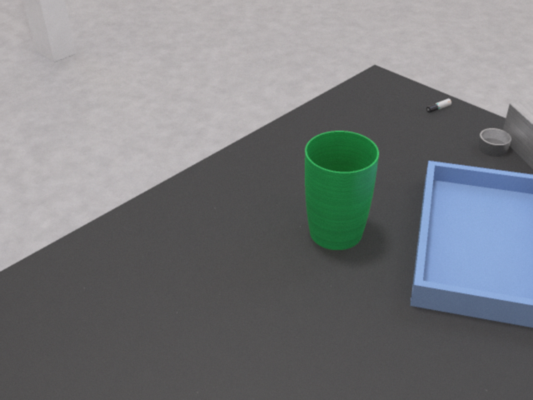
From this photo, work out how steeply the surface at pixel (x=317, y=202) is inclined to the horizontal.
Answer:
87°
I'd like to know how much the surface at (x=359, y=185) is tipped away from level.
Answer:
89°
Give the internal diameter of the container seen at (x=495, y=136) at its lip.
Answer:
0.04 m
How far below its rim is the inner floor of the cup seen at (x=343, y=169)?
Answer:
0.12 m
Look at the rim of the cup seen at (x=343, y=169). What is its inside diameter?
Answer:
0.08 m
